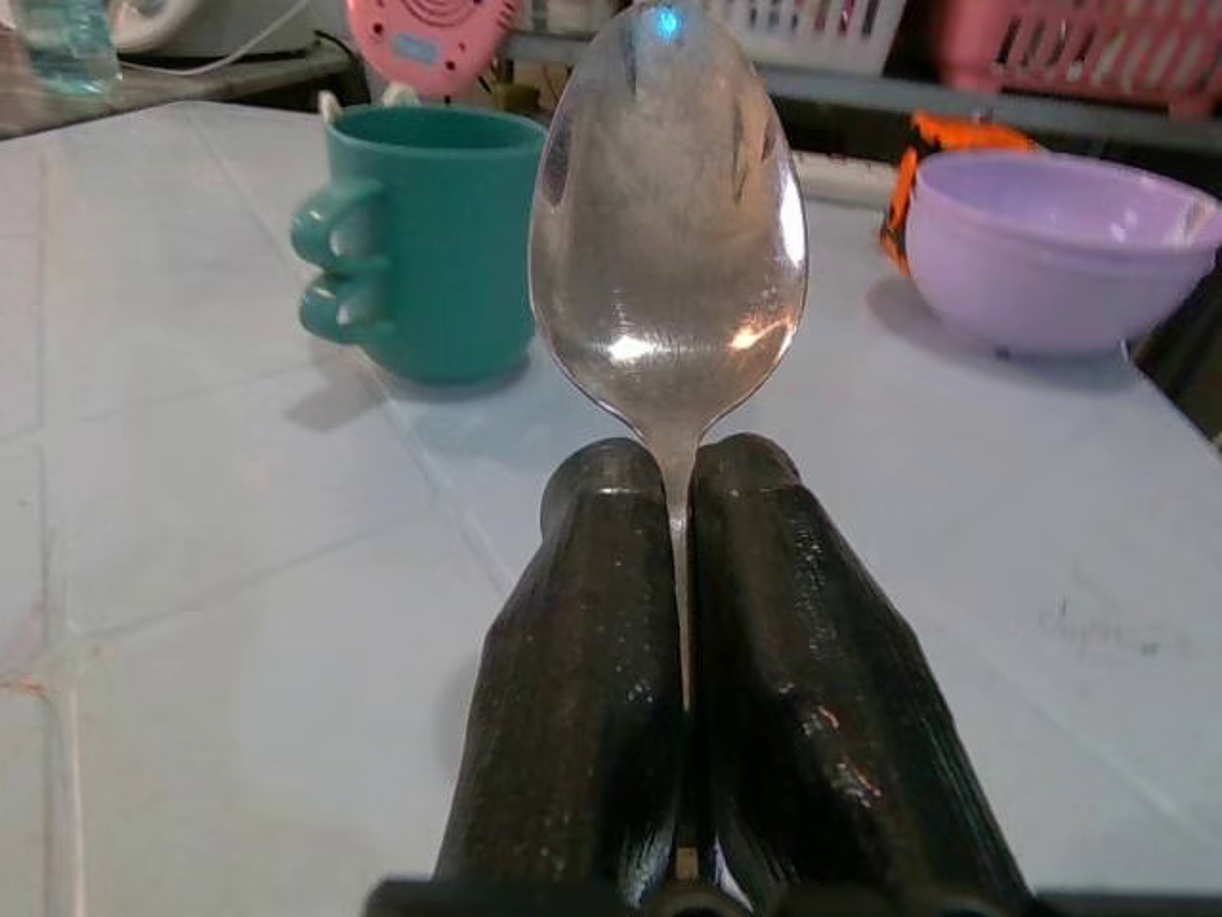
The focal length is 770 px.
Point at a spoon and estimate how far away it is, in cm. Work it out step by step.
Pixel: (669, 220)
Endpoints: (554, 354), (781, 354)
Span in pixels = 781 - 554 = 227 px
Actual span ≈ 3.5 cm
Depth = focal length · actual span / span in pixels = 770 · 3.5 / 227 = 11.9 cm
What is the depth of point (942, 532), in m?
0.261
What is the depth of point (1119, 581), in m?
0.249
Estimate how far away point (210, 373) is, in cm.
29.6
